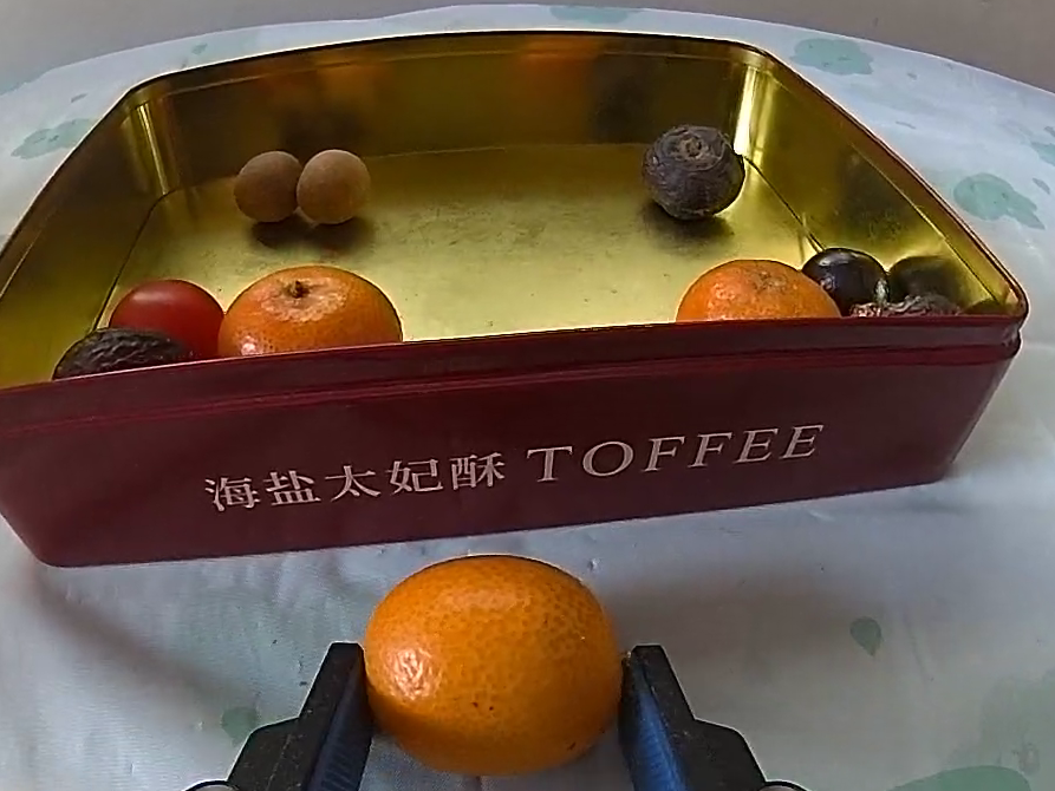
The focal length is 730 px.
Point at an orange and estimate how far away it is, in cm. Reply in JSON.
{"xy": [492, 658], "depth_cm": 10.1}
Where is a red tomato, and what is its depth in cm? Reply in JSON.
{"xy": [170, 306], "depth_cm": 16.1}
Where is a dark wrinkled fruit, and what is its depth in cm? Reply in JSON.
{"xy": [696, 174], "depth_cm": 21.8}
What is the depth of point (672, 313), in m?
0.199
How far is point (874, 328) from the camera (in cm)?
11.9
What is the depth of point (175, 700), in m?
0.125
